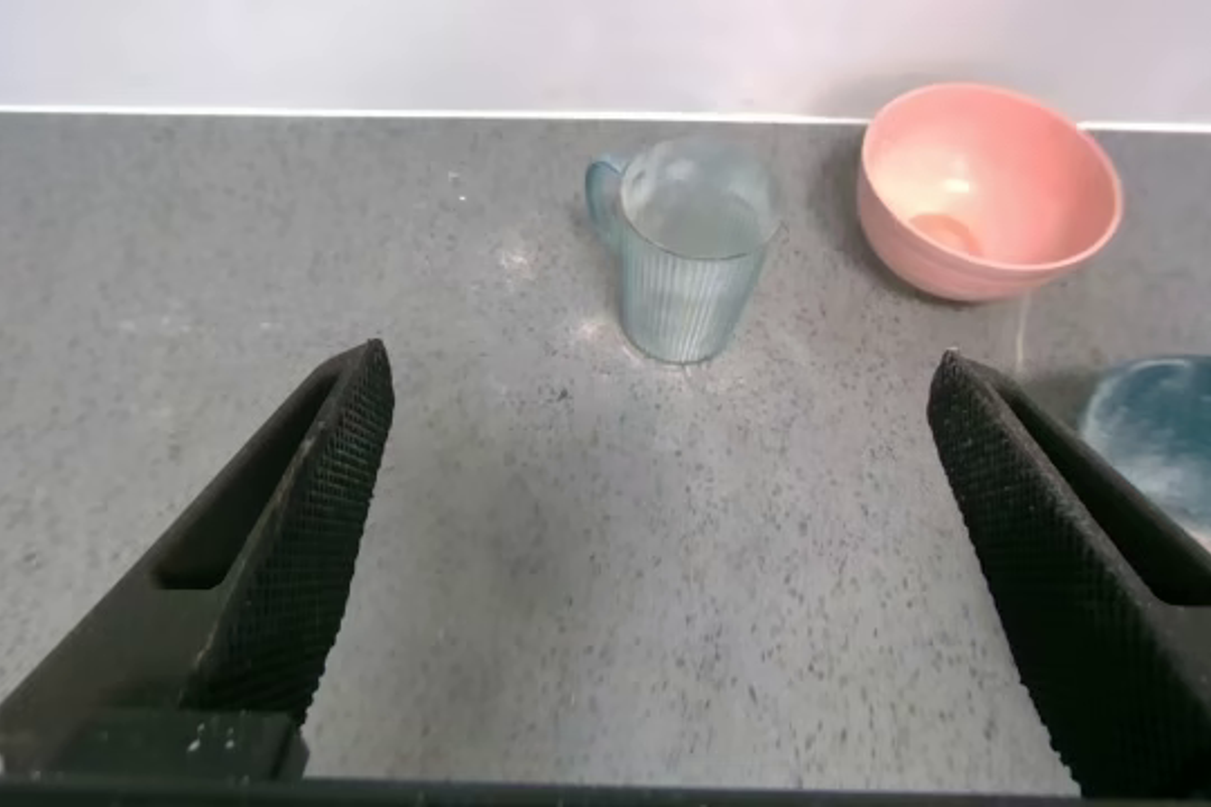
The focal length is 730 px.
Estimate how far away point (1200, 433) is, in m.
0.370
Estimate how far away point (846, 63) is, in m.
0.503
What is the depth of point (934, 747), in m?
0.337
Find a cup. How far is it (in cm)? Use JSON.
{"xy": [682, 200], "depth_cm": 37.6}
